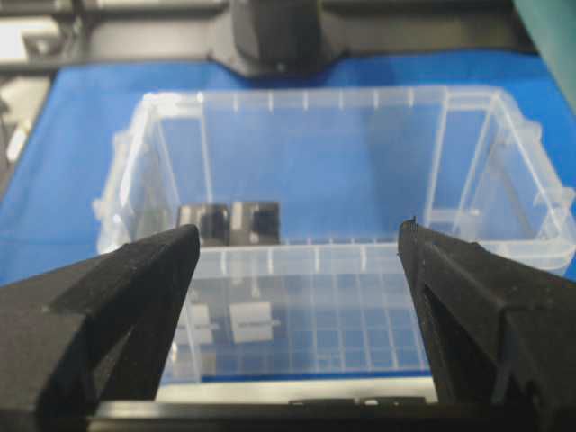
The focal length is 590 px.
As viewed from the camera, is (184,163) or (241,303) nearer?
(241,303)

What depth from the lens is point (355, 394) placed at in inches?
16.65

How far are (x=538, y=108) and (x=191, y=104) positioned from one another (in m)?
0.427

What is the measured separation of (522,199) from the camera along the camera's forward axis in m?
0.431

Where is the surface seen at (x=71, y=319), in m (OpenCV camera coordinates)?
(-0.030, 0.013, 0.082)

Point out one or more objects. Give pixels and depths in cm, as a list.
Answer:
- plastic case [504,118]: 45.8 cm
- box [254,226]: 52.8 cm

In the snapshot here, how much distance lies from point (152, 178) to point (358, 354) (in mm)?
226

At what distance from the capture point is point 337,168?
0.551 meters

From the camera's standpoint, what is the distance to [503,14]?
0.829m

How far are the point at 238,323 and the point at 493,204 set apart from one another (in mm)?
232

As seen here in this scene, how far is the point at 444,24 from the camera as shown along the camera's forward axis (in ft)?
2.666

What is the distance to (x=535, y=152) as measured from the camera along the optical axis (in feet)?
1.390

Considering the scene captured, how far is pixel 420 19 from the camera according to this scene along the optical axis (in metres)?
0.823

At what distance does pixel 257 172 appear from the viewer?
550mm

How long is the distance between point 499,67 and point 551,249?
0.448m

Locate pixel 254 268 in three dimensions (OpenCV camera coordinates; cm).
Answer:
(-1.9, 2.8, 36.7)

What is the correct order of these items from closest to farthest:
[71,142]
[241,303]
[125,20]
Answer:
1. [241,303]
2. [71,142]
3. [125,20]

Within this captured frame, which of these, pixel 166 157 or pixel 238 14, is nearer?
pixel 166 157
